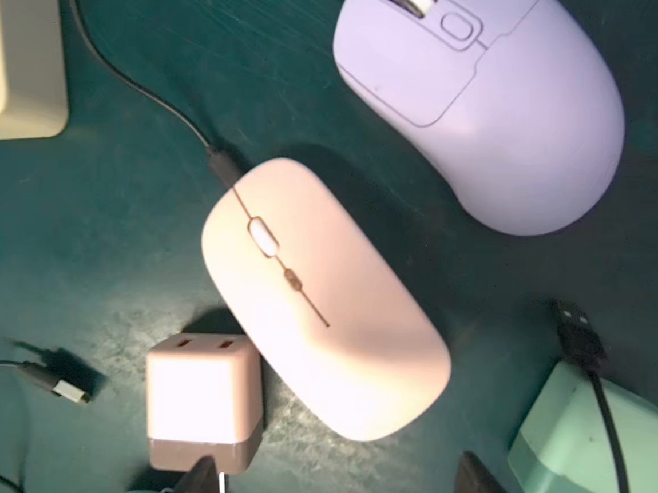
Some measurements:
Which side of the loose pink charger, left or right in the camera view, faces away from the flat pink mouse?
Left
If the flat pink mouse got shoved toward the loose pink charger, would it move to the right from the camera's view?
No
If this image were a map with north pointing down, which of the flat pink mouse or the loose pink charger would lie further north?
The loose pink charger
